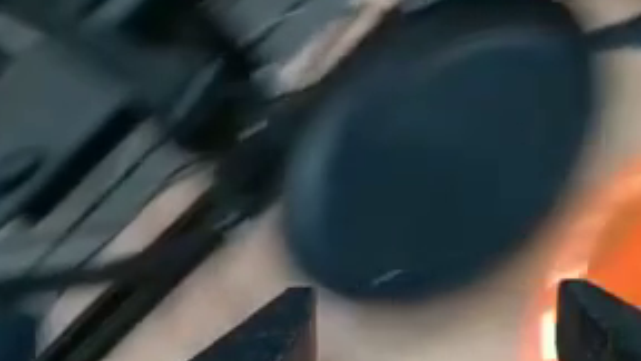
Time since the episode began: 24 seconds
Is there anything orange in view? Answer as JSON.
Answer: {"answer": "yes"}
Which one's further back, the black plate near x=457, y=154 or pixel x=196, y=223?
Answer: Pixel x=196, y=223
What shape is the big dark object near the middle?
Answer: Round, like an oval
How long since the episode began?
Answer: It has been 24 seconds since the episode began.
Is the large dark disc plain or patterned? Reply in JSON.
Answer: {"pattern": "plain"}
Estimate how far from the lens pixel x=3, y=244 is.
Answer: Around 106.3 cm
